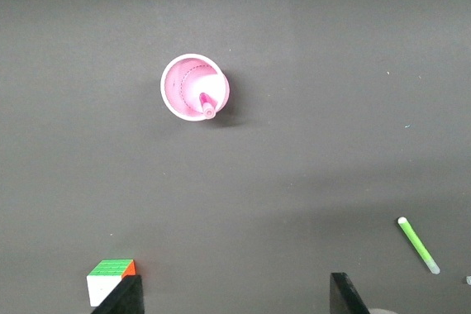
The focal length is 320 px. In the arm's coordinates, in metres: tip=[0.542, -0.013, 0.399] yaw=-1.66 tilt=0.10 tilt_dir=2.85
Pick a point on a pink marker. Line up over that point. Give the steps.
Pink marker: at (208, 110)
Where the gripper would land: (256, 165)
Gap right in the picture ≈ -0.066 m
Gap up in the picture ≈ 0.096 m
Picture right, in the arm's axes = (cos(yaw), sin(yaw)) = (cos(-1.66), sin(-1.66)) = (-0.089, -0.996)
Picture up, in the arm's axes = (-sin(yaw), cos(yaw)) = (0.996, -0.089)
Move = gap right · picture right + gap up · picture up = -0.066 · (-0.089, -0.996) + 0.096 · (0.996, -0.089) = (0.101, 0.057) m
Target = tip + move = (0.542, -0.013) + (0.101, 0.057) = (0.643, 0.044) m
Distance to move = √(0.101² + 0.057²) = 0.116 m
Lined up before the move (within 0.02 m)? 0.116 ≥ 0.02, so no
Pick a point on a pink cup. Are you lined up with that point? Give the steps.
Pink cup: at (193, 85)
Where the gripper would land: (256, 165)
Gap right in the picture ≈ -0.102 m
Gap up in the picture ≈ 0.137 m
Picture right, in the arm's axes = (cos(yaw), sin(yaw)) = (cos(-1.66), sin(-1.66)) = (-0.089, -0.996)
Picture up, in the arm's axes = (-sin(yaw), cos(yaw)) = (0.996, -0.089)
Move = gap right · picture right + gap up · picture up = -0.102 · (-0.089, -0.996) + 0.137 · (0.996, -0.089) = (0.146, 0.089) m
Target = tip + move = (0.542, -0.013) + (0.146, 0.089) = (0.688, 0.076) m
Distance to move = √(0.146² + 0.089²) = 0.171 m
Lined up (within 0.02 m)? 0.171 ≥ 0.02, so no
